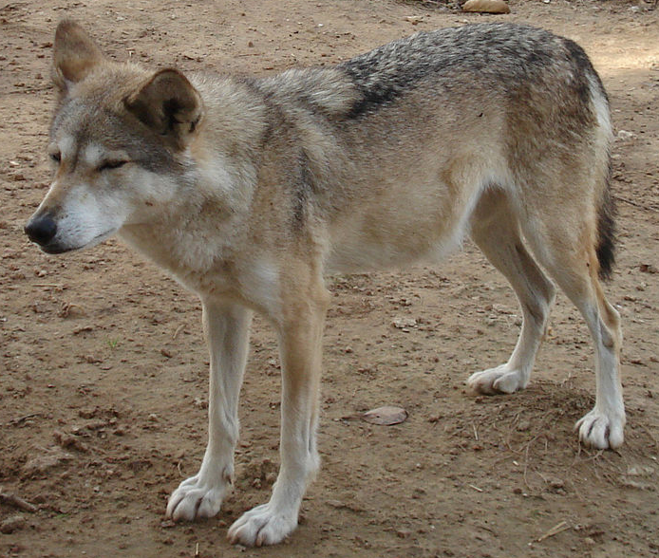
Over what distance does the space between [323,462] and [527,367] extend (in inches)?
52.7

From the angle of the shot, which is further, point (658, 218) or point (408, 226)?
point (658, 218)

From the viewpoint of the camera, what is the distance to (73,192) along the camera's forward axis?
313cm

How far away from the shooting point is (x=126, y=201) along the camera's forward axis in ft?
10.5

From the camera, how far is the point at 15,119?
292 inches

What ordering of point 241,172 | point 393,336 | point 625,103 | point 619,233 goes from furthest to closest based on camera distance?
point 625,103 → point 619,233 → point 393,336 → point 241,172

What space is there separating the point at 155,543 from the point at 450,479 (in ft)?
4.55

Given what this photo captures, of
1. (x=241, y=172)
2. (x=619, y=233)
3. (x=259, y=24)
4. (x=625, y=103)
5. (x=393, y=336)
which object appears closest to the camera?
(x=241, y=172)

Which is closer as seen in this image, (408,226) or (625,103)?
(408,226)

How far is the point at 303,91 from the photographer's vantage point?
392 cm

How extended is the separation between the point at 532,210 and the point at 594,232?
0.43m

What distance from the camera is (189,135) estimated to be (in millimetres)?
3291

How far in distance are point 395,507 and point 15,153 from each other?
15.1ft

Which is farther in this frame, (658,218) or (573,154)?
(658,218)

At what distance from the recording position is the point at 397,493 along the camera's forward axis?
3.94 m

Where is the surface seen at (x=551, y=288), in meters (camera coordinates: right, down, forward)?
(1.26, 0.05, 4.87)

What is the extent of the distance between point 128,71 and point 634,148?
207 inches

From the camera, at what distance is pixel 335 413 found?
454 cm

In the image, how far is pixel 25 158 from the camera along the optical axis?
22.3 ft

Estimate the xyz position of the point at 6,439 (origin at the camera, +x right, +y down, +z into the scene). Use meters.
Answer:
(-1.55, 0.77, 4.12)

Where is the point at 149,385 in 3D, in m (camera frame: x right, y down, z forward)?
(-0.98, 0.58, 4.66)

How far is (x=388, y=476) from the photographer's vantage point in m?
4.06

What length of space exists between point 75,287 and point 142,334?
724 millimetres
